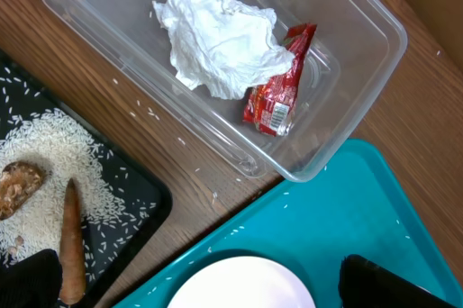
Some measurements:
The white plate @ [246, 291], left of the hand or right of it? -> I'm going with right.
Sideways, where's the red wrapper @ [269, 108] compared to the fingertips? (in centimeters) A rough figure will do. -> It's 8 cm right.
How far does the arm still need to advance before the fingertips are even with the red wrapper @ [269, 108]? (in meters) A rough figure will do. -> About 0.26 m, forward only.
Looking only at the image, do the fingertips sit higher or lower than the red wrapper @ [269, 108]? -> The fingertips are lower in the image.
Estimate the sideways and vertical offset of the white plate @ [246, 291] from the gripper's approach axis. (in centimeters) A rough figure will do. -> The gripper should go 5 cm right and 21 cm down.
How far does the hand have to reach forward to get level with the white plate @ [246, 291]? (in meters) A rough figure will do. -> Approximately 0.17 m.
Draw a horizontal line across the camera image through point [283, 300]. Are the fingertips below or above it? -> The fingertips appear above point [283, 300] in the camera image.
